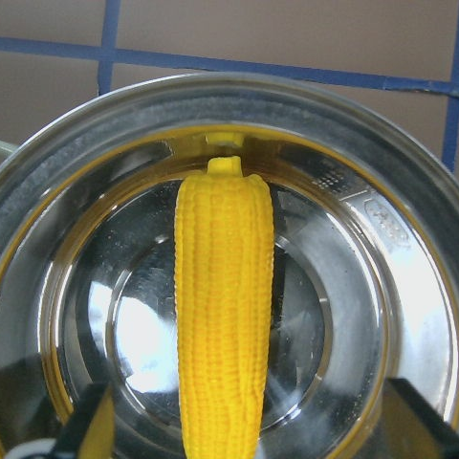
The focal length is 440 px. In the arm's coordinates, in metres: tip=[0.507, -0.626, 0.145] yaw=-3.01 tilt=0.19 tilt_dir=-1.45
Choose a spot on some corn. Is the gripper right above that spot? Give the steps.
Corn: at (223, 209)
Where the gripper would land: (237, 359)
Offset right in the image ≈ -0.006 m
Offset up in the image ≈ 0.071 m
Image right, in the arm's axes = (cos(yaw), sin(yaw)) = (cos(-3.01), sin(-3.01)) = (-0.991, -0.131)
Image up, in the arm's axes = (-sin(yaw), cos(yaw)) = (0.131, -0.991)
Move = offset right × image right + offset up × image up = -0.006 × (-0.991, -0.131) + 0.071 × (0.131, -0.991) = (0.015, -0.070) m
Target = tip + move = (0.507, -0.626) + (0.015, -0.070) = (0.522, -0.696) m
Length of the move = √(0.015² + (-0.070)²) = 0.072 m
Lined up (within 0.02 m)? 0.072 ≥ 0.02, so no
